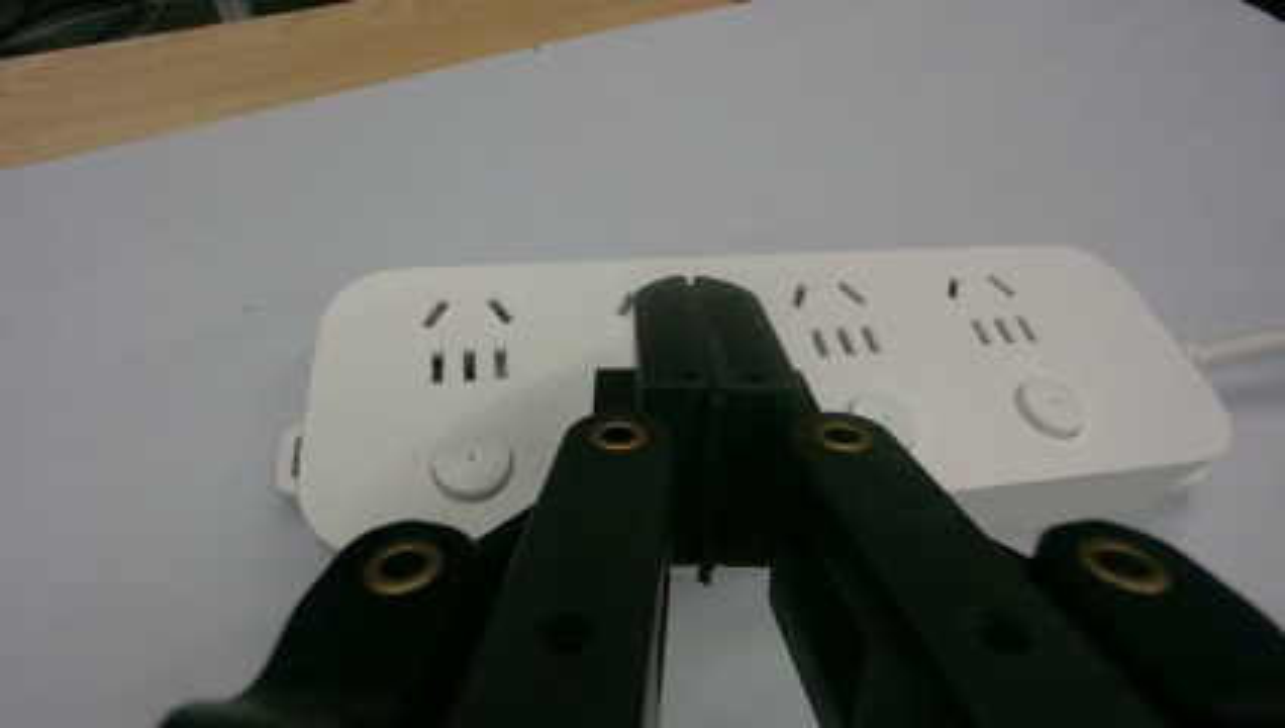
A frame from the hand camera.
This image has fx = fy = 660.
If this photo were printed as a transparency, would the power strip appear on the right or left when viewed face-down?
left
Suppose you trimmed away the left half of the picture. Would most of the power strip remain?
yes
